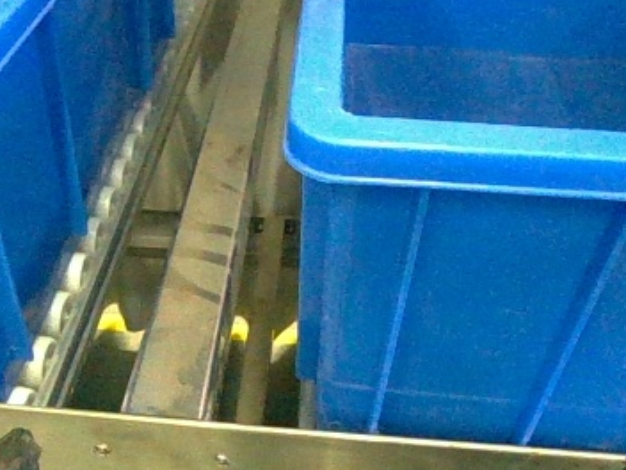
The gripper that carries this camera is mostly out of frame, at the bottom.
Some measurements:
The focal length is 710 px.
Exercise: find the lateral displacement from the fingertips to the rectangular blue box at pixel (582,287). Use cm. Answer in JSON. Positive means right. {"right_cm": 10.0}
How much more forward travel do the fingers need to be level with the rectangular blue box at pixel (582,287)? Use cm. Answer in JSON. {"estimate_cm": 13.1}
